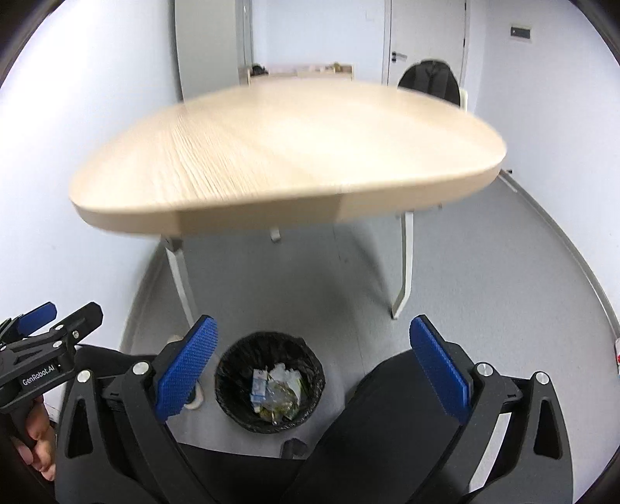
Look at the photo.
[request] The black chair at (430, 79): how much farther than the light wooden table at (294, 151)?
[reply] 62 cm
[request] how far away is the spot at pixel (467, 176) from the camera in this shot
[reply] 15 cm
[request] Is distance camera to the spot at pixel (249, 409) smaller than 90 cm?
[reply] Yes
[request] Estimate the true distance between the light wooden table at (294, 151) and the black chair at (430, 79).
[reply] 110 cm
[request] Is the spot at pixel (376, 97) more in the foreground than the spot at pixel (328, 263)?
[reply] Yes
[request] Let me know the depth of the spot at pixel (366, 256).
[reply] 111 cm
[request] is the spot at pixel (228, 239) behind the spot at pixel (297, 78) depth-wise
[reply] No
[request] In three-dimensional space, how far apart are the spot at pixel (366, 256) and the spot at pixel (328, 263)?
[reply] 19 cm
